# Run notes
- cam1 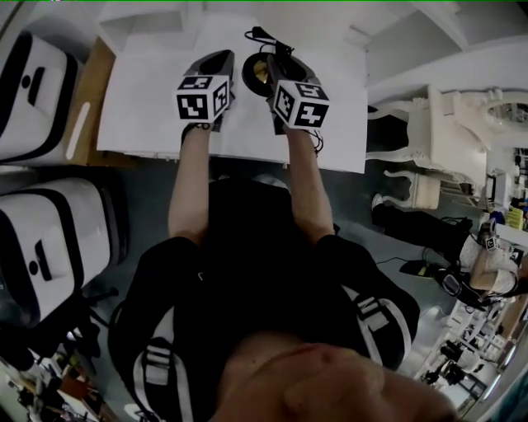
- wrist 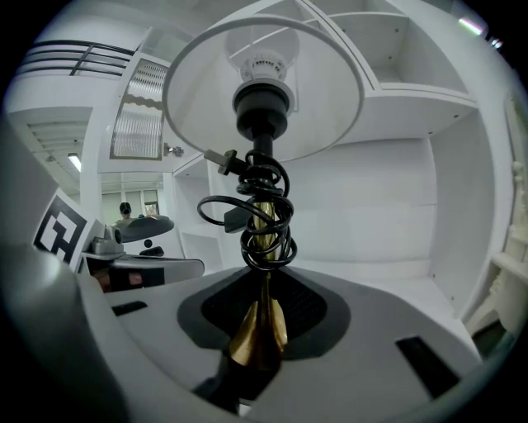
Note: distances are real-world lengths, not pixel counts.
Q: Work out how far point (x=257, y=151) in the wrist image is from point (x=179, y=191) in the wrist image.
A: Approx. 52.4 cm
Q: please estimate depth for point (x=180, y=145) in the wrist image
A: Approx. 47.7 cm
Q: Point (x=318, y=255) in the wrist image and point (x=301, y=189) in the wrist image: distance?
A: Approx. 26.6 cm
